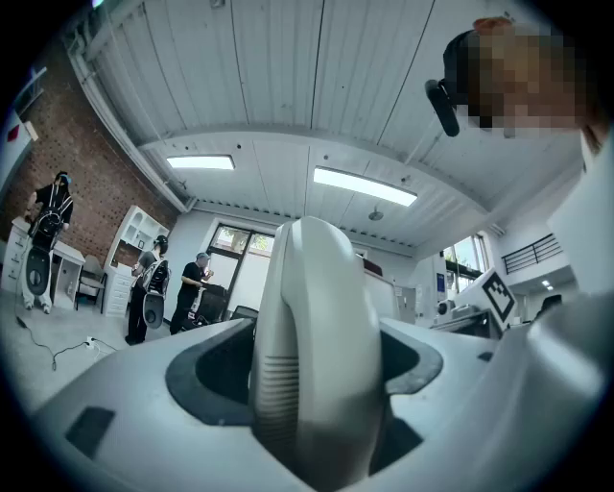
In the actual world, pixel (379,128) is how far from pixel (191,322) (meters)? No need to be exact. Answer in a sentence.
In the real scene, pixel (379,128) and pixel (191,322) are separated by 3.56 meters, point to point.

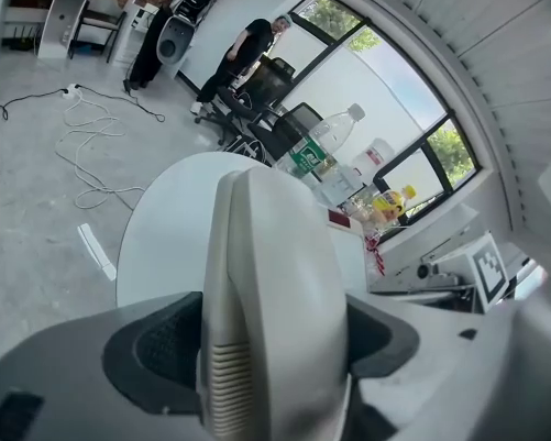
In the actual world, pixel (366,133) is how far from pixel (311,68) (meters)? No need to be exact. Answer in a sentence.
In the real scene, pixel (366,133) and pixel (311,68) are separated by 1.17 meters, point to point.

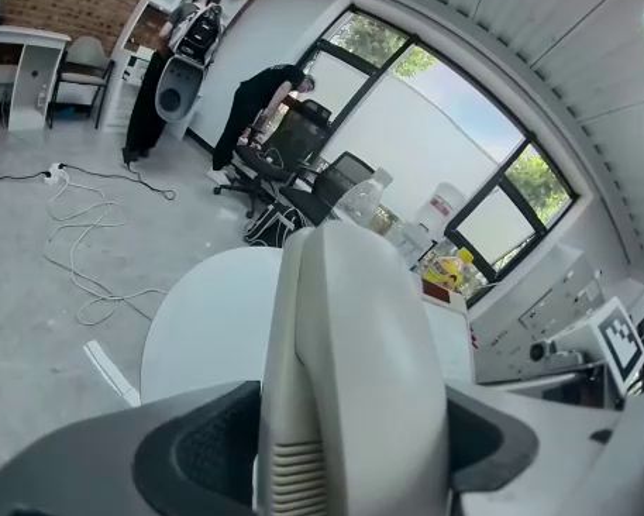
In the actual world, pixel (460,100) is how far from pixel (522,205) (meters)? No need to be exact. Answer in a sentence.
In the real scene, pixel (460,100) and pixel (522,205) are separated by 1.35 meters, point to point.

